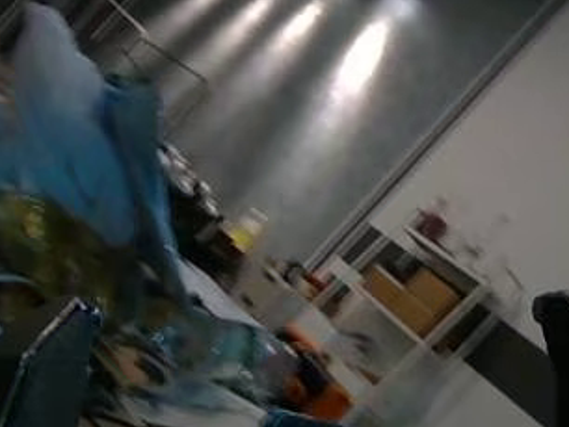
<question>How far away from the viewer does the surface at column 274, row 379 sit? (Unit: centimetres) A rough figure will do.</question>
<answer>84 cm.</answer>
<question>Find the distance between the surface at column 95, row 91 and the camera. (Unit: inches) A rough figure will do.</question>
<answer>22 in.</answer>
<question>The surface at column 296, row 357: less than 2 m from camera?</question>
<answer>Yep.</answer>
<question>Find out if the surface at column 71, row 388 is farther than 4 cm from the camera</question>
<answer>Yep.</answer>
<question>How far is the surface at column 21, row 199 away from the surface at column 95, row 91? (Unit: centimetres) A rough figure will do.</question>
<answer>10 cm.</answer>
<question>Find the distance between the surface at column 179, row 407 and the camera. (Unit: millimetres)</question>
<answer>626 mm.</answer>
